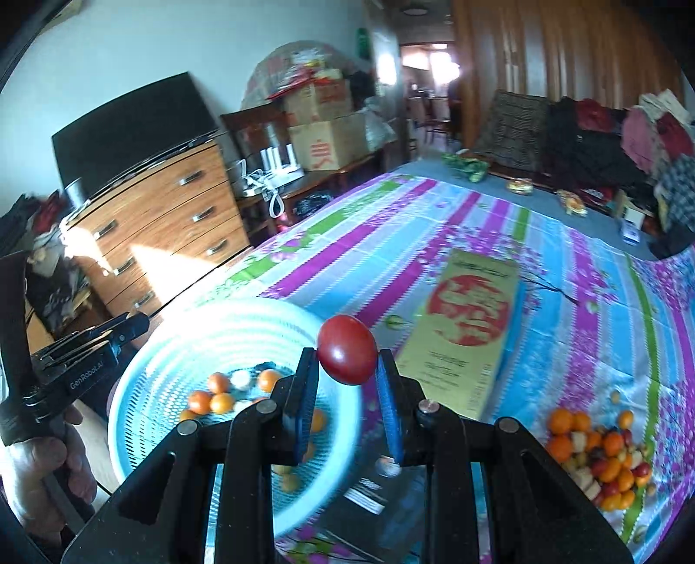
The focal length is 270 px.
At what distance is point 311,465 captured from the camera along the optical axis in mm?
278

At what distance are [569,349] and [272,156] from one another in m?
1.576

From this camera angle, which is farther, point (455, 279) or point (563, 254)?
point (563, 254)

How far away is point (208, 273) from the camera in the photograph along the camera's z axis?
1149 millimetres

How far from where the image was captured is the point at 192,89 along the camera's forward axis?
0.916m

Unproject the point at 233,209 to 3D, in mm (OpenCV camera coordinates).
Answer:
(-538, -376, 1142)

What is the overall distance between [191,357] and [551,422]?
57.3 cm

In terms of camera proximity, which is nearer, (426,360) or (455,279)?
(426,360)

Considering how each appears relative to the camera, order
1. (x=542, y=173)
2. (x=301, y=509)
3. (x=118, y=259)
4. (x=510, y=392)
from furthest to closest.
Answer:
(x=542, y=173) → (x=118, y=259) → (x=510, y=392) → (x=301, y=509)

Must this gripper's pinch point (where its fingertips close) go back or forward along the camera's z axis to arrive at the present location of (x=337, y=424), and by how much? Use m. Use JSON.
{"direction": "forward", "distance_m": 0.112}

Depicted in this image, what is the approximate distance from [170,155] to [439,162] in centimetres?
124.3

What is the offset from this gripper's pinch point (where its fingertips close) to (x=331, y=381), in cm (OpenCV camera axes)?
(-2.1, 8.1, 19.3)

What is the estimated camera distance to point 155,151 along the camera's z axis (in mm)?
854

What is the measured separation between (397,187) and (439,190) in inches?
6.25

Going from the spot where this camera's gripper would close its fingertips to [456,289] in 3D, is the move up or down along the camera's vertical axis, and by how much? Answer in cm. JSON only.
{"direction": "up", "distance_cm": 3.6}

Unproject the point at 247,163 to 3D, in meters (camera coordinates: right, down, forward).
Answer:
(-0.554, -0.693, 1.289)

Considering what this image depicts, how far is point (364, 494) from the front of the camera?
7.68 inches

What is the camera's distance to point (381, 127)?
5.605ft

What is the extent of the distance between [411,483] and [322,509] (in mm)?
88

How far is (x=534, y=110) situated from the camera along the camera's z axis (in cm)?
111.2

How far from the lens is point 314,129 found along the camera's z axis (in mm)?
1375

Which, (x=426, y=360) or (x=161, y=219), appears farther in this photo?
(x=161, y=219)

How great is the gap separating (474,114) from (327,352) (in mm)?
2108

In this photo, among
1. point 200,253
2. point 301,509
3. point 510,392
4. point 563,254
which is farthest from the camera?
point 200,253

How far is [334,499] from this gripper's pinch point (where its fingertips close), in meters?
0.175

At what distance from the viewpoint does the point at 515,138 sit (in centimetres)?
130.0

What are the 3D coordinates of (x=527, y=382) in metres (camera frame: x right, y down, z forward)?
(0.286, 0.150, 0.335)
